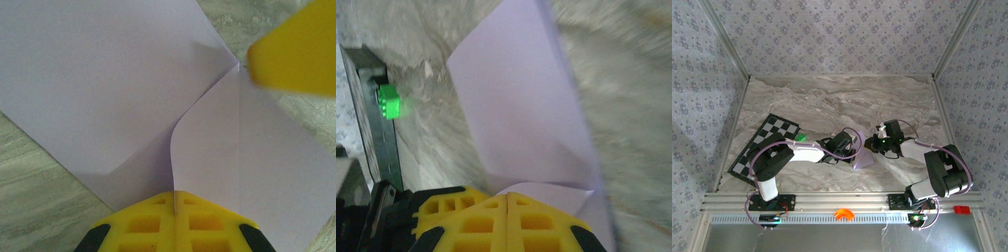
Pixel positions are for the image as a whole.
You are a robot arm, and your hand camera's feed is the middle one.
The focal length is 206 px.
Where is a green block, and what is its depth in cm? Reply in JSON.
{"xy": [388, 101], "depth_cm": 31.7}
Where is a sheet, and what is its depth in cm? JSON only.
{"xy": [519, 115], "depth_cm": 12.4}
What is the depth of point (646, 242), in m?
0.08
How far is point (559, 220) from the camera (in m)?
0.07
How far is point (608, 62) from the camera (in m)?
0.08
